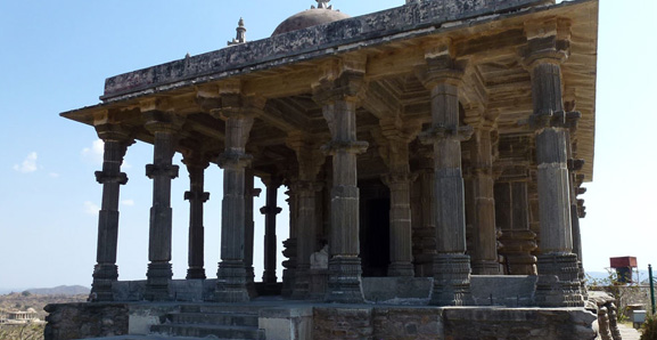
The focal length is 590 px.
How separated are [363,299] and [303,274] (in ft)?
16.1

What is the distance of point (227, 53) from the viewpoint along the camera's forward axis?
41.6 feet

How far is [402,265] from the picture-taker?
44.2ft

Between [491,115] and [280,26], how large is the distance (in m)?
6.44

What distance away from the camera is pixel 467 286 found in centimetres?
948

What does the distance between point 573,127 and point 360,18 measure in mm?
4474

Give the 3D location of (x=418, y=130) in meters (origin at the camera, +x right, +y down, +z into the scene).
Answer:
(2.24, -0.98, 14.65)

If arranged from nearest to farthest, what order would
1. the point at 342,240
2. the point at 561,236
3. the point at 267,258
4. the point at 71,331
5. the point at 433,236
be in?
the point at 561,236 → the point at 342,240 → the point at 71,331 → the point at 433,236 → the point at 267,258

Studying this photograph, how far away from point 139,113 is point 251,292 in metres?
5.31

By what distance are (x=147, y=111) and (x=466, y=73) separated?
7.14 meters

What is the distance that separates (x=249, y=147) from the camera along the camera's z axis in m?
17.3

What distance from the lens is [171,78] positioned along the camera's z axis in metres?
13.2

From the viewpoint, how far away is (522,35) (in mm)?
9743

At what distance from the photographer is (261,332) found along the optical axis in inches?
367

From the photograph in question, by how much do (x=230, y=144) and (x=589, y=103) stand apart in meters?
7.96

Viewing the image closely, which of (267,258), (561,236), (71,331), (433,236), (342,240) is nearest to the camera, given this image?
(561,236)

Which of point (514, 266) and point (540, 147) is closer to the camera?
point (540, 147)

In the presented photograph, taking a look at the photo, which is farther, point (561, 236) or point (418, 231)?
point (418, 231)

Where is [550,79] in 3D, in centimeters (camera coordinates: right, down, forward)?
(352, -143, 931)

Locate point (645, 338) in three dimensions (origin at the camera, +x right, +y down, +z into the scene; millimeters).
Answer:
(6956, 3691, 12936)

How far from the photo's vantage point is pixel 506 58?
11157 millimetres

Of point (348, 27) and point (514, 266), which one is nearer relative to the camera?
point (348, 27)

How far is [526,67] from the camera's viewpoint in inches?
384
